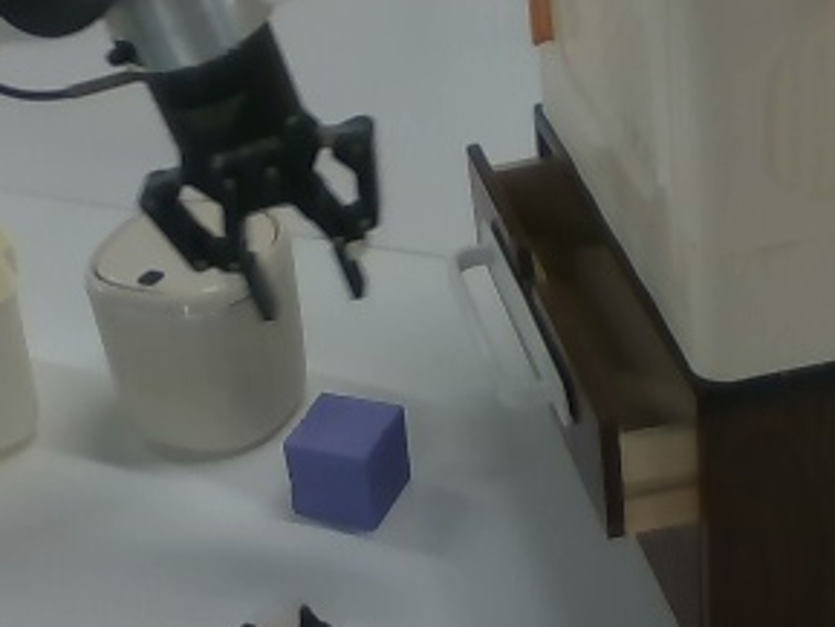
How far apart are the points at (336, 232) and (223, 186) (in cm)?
6.9
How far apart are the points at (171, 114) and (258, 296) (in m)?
0.135
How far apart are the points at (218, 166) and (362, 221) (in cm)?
8.5
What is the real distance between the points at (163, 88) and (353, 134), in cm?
10.6
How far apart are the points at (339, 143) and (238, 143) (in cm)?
6.2
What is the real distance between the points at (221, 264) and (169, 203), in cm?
4.9
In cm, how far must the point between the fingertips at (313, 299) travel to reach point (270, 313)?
2.7
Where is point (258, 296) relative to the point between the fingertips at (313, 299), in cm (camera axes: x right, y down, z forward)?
-3.1, -0.1, -1.2
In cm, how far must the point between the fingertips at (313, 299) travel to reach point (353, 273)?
3.6
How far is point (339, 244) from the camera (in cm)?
98.2
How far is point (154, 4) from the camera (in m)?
0.869
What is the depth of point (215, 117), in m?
0.912
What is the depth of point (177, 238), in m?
0.988
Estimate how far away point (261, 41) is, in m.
0.911
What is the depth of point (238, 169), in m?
0.959
